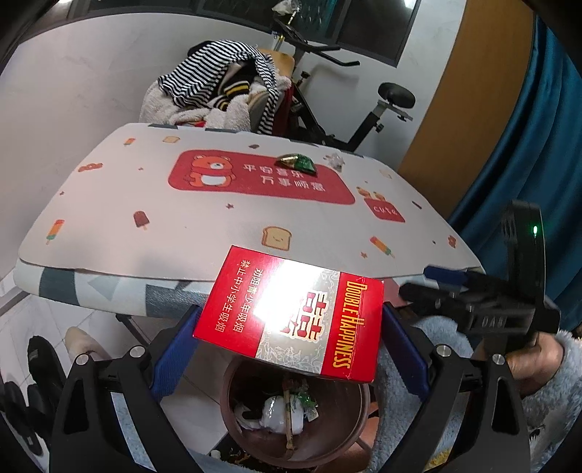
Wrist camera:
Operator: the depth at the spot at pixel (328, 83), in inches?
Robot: 47.2in
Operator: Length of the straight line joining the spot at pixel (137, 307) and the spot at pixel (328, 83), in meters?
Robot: 1.569m
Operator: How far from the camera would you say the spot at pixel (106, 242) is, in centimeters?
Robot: 22.3cm
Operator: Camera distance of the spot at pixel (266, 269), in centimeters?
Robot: 11.8cm
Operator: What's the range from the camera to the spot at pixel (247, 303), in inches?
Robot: 4.1in
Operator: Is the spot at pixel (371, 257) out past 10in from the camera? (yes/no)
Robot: yes
